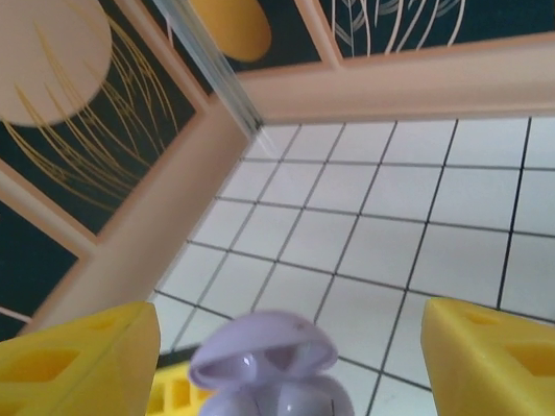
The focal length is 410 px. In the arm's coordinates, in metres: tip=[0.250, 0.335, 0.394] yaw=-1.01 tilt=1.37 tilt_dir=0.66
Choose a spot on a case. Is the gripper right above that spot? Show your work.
Case: at (272, 374)
Going straight down, the gripper lands: below the image
Offset right in the image ≈ -0.022 m
Offset up in the image ≈ 0.006 m
Image right, in the arm's axes = (cos(yaw), sin(yaw)) = (cos(-1.01), sin(-1.01)) = (0.532, -0.847)
Image up, in the arm's axes = (-sin(yaw), cos(yaw)) = (0.847, 0.532)
Move = offset right · image right + offset up · image up = -0.022 · (0.532, -0.847) + 0.006 · (0.847, 0.532) = (-0.007, 0.022) m
Target = tip + move = (0.250, 0.335) + (-0.007, 0.022) = (0.243, 0.357) m
Length of the move = √((-0.007)² + 0.022²) = 0.023 m
Lined up (within 0.02 m)? 0.023 ≥ 0.02, so no
